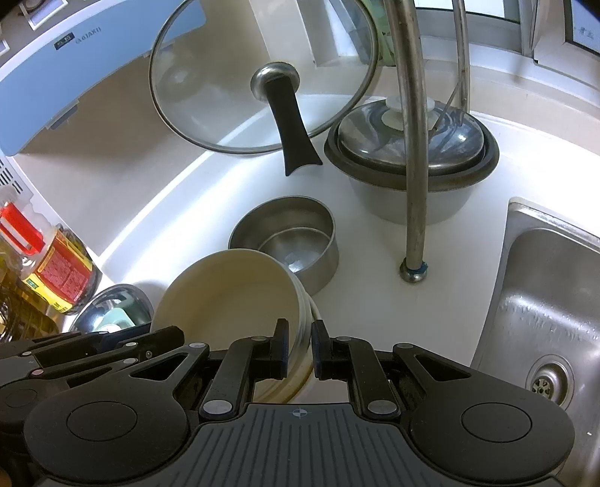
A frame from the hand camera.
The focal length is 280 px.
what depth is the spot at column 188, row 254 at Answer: 369 millimeters
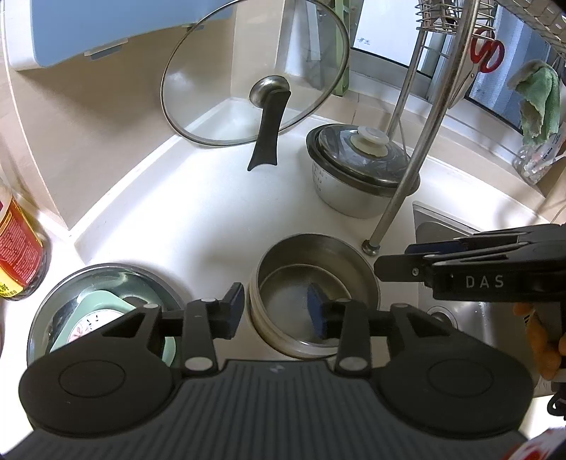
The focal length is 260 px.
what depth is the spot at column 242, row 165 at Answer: 473 millimeters
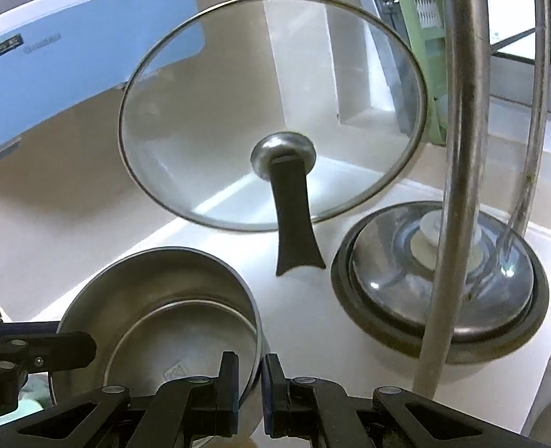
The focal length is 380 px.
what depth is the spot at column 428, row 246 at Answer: 301 millimeters
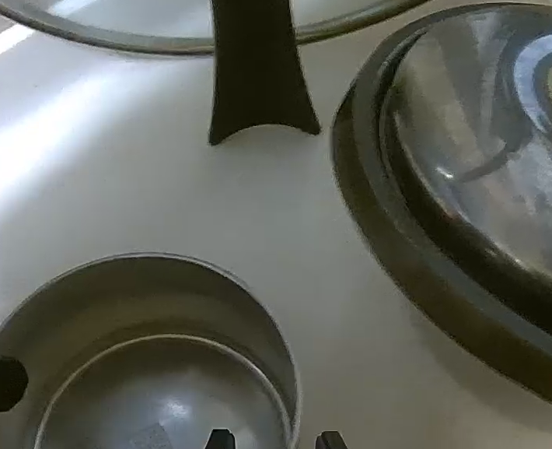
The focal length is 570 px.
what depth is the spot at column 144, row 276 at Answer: 192 millimeters
